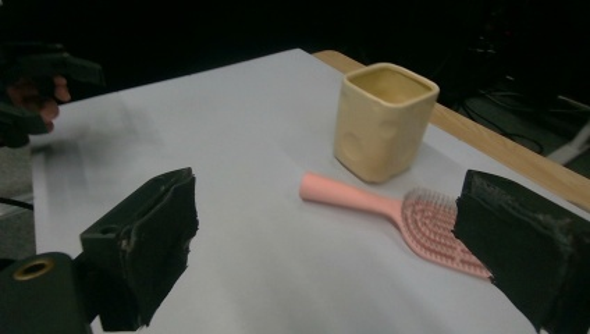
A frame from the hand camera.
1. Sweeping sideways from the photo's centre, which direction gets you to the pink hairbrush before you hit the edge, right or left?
right
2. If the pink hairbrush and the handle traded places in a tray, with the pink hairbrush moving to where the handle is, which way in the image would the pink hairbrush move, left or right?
left
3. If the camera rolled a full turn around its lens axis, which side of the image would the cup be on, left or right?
right
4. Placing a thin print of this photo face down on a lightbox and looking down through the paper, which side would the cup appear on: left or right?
left
